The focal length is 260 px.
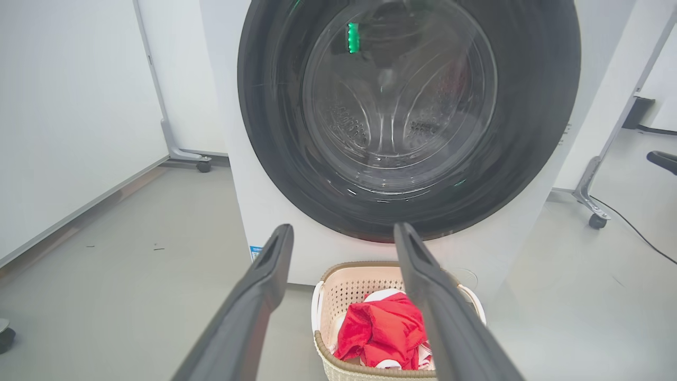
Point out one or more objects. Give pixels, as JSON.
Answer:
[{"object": "washing machine", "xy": [248, 212]}]

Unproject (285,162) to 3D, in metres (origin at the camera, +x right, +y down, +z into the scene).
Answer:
(-0.095, -0.069, 0.449)

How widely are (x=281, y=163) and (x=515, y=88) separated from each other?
1.212ft

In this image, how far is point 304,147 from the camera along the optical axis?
44.7 centimetres

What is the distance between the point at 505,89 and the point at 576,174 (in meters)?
1.036

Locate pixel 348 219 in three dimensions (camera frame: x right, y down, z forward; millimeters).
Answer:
(17, 32, 479)

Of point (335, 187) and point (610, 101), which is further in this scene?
point (610, 101)

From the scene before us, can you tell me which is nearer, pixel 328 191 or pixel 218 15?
pixel 218 15

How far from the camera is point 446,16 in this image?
347 mm

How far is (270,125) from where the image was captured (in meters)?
0.416

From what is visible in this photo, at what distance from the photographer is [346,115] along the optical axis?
45.7 cm

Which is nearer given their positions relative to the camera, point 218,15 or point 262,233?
point 218,15

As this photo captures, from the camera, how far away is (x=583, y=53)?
0.340m

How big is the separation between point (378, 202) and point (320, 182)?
4.35 inches

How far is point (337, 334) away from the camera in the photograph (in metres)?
0.504

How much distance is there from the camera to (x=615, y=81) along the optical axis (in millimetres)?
846

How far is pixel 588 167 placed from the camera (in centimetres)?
102.9

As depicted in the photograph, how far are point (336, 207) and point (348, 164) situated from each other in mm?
82
